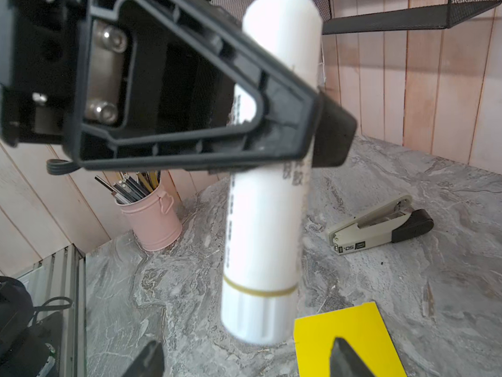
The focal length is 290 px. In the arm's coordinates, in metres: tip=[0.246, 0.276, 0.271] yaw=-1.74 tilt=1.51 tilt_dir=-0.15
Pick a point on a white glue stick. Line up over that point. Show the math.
White glue stick: pixel (283, 24)
Where the gripper would land: (241, 354)
Gap right in the picture: about 0.034 m
Gap up in the picture: about 0.027 m
Picture right, in the arm's axes = (cos(yaw), sin(yaw)) = (cos(-1.74), sin(-1.74)) = (-0.168, -0.986)
Picture up, in the arm's axes = (-sin(yaw), cos(yaw)) = (0.986, -0.168)
Move = gap right * picture right + gap up * picture up = 0.034 * (-0.168, -0.986) + 0.027 * (0.986, -0.168) = (0.021, -0.038) m
Goal = tip + move = (0.246, 0.276) + (0.021, -0.038) = (0.267, 0.238) m
Length of the move = sqrt(0.021^2 + (-0.038)^2) = 0.043 m
Lined up before moving (within 0.02 m)? 0.043 >= 0.02, so no
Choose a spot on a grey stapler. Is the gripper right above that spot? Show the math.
Grey stapler: pixel (391, 221)
Where the gripper would land: (241, 354)
Gap right in the picture: about 0.172 m
Gap up in the picture: about 0.297 m
Picture right, in the arm's axes = (cos(yaw), sin(yaw)) = (cos(-1.74), sin(-1.74)) = (-0.168, -0.986)
Picture up, in the arm's axes = (-sin(yaw), cos(yaw)) = (0.986, -0.168)
Move = gap right * picture right + gap up * picture up = 0.172 * (-0.168, -0.986) + 0.297 * (0.986, -0.168) = (0.264, -0.219) m
Goal = tip + move = (0.246, 0.276) + (0.264, -0.219) = (0.510, 0.057) m
Length of the move = sqrt(0.264^2 + (-0.219)^2) = 0.343 m
Lined up (within 0.02 m)? 0.343 >= 0.02, so no
